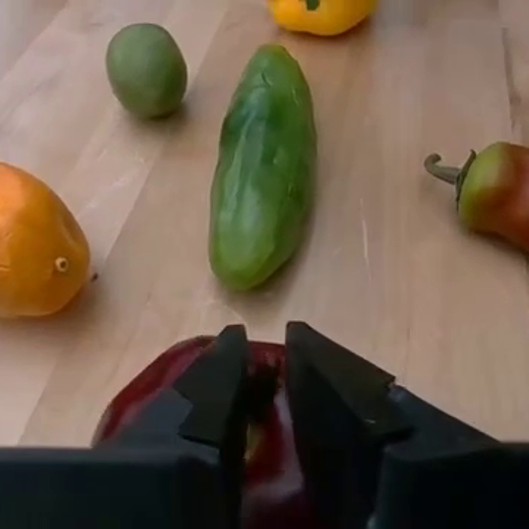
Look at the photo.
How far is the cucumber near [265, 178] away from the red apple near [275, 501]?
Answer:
13.4 centimeters
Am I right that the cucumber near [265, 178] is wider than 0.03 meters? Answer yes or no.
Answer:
yes
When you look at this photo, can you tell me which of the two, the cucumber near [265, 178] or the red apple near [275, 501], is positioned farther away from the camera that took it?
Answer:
the cucumber
